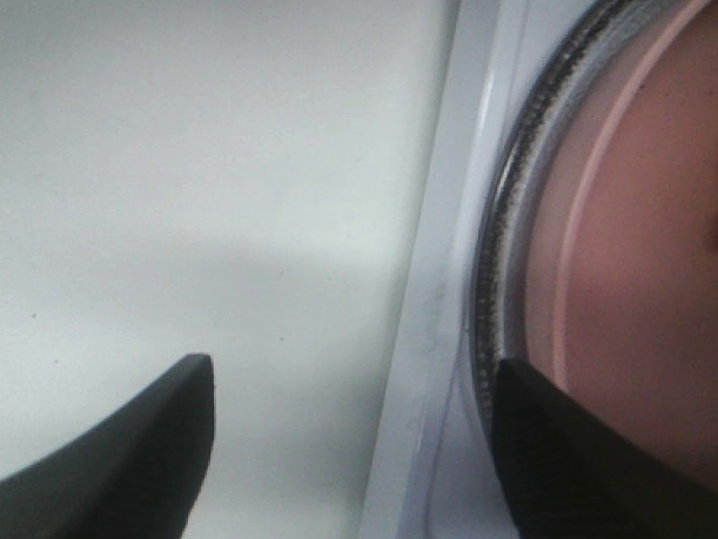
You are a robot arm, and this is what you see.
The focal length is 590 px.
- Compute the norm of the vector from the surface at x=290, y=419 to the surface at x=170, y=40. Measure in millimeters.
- approx. 137 millimeters
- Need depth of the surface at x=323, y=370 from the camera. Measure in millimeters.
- approx. 221 millimeters
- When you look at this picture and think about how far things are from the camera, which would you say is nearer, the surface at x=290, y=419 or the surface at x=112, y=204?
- the surface at x=112, y=204
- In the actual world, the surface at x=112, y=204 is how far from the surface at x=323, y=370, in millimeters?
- approx. 94 millimeters
